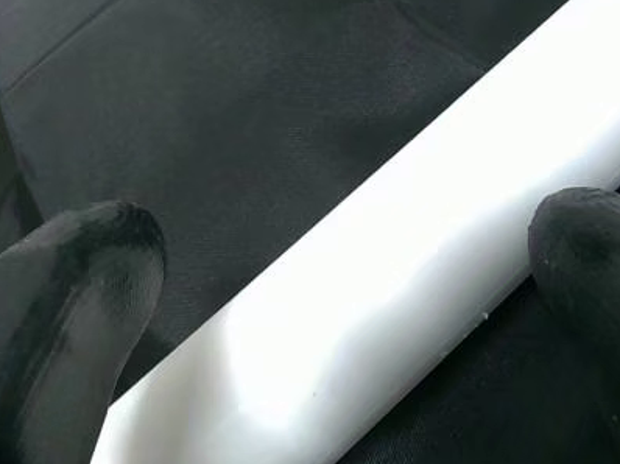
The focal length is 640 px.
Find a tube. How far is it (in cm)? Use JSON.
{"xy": [217, 441], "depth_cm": 10.3}
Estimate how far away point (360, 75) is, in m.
0.16
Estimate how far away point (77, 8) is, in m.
0.30
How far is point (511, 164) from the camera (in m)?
0.11
